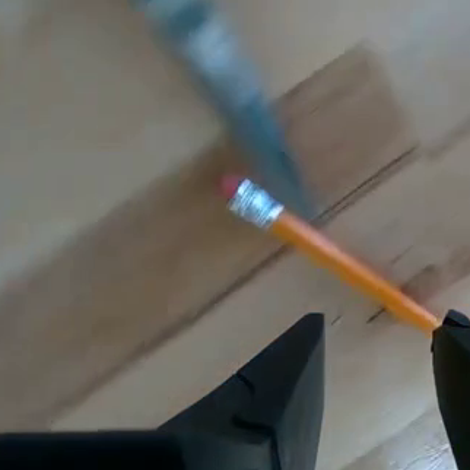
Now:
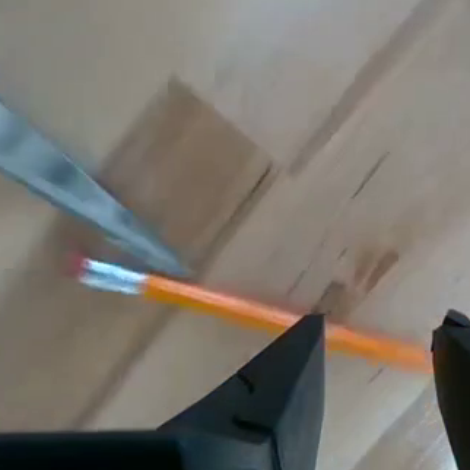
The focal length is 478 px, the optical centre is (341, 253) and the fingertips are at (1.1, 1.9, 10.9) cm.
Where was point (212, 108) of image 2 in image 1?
[385, 80]
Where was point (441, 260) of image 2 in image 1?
out of view
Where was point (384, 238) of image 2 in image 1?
out of view
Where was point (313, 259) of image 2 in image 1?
[420, 238]
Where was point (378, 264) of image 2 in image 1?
[468, 261]
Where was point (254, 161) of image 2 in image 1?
[404, 137]
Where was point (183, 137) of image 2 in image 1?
[352, 97]
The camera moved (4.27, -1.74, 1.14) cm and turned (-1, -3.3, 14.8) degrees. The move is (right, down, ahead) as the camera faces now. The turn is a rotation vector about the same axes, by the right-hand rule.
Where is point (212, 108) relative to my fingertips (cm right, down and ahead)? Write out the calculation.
Match in image 1: (385, 80)
Lens distortion: small
Corrected for the turn = (385, 80) rotated by (1, 3.3, -14.8) degrees = (366, 61)
Parallax in x = 366 − 212 = 154 px
Pixels from centre = 366 − 341 = 25 px
Depth = (focal length × move right − pixels from centre × move ahead) ÷ parallax = (478 × 4.27 − 25 × 1.14) ÷ 154 = (2041.06 − 28.5) ÷ 154 = 2012.56 ÷ 154 = 13.1 cm
Right of the camera = (x − centre x) × depth ÷ focal length = (212 − 341) × 13.1 ÷ 478 = -3.5 cm
Down from the camera = (y − centre y) × depth ÷ focal length = (108 − 253) × 13.1 ÷ 478 = -4.0 cm
From the fingertips = (right, down, depth) − fingertips = (-3.5, -4.0, 13.1) − (1.1, 1.9, 10.9) = (-4.6, -5.9, 2.2) cm
If I closed now, would that point be between the fingertips? no
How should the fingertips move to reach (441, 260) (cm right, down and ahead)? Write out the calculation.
Match in image 1: out of view, so can't triangulate
Depth ≈ 16.2 cm
Right of the camera = (x − centre x) × depth ÷ focal length = (441 − 341) × 16.2 ÷ 478 = 3.4 cm
Down from the camera = (y − centre y) × depth ÷ focal length = (260 − 253) × 16.2 ÷ 478 = 0.2 cm
From the fingertips = (right, down, depth) − fingertips = (3.4, 0.2, 16.2) − (1.1, 1.9, 10.9) = (2.3, -1.7, 5.3) cm
If I closed now, would that point be between the fingertips? no
